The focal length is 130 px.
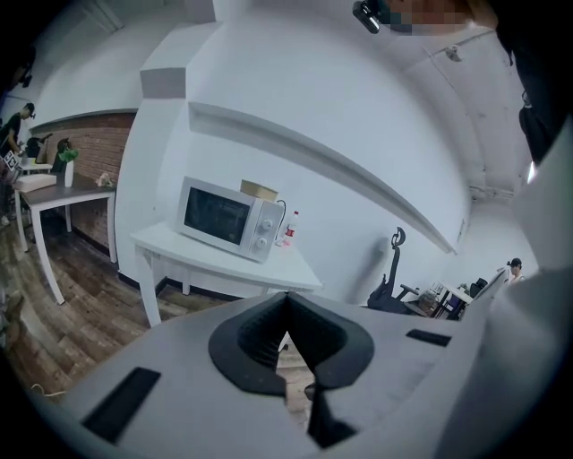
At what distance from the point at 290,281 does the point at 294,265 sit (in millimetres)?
148

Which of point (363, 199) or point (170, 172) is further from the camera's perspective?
point (363, 199)

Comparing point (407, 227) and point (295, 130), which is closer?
point (295, 130)

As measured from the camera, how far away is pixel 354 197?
1.117 meters

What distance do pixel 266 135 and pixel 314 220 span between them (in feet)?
2.488

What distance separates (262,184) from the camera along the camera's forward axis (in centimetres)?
94.6

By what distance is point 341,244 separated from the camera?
47.36 inches

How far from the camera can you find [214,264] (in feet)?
1.409

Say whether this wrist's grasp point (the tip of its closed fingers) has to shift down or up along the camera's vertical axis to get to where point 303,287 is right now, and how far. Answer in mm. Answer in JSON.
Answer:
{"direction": "down", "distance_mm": 188}

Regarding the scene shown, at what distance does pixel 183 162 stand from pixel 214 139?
0.282 meters

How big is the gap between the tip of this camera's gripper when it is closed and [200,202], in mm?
532

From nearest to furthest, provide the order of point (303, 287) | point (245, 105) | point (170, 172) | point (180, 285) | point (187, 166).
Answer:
point (303, 287), point (245, 105), point (170, 172), point (187, 166), point (180, 285)

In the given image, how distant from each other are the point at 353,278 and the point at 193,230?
1.529 meters

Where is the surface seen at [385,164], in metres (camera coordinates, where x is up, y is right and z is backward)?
(0.541, 0.860, -0.935)

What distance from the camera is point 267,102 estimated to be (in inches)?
26.47

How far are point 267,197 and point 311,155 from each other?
678 mm

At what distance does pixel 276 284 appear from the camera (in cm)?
48.7

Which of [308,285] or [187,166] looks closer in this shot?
[308,285]

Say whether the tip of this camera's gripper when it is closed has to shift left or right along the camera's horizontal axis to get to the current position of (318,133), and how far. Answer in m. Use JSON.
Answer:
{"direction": "right", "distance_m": 0.215}

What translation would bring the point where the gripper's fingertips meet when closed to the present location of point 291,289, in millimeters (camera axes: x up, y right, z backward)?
(-206, 19, -424)

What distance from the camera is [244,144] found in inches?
33.68

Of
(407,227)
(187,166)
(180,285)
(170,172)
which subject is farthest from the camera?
(407,227)

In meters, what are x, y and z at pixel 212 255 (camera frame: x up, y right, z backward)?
(-0.108, -0.275, -0.469)

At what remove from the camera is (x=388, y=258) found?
4.660ft

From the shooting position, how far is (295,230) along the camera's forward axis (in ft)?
3.533

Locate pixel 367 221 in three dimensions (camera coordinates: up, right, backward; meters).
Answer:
(0.055, 0.815, -1.210)

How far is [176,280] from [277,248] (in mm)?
1024
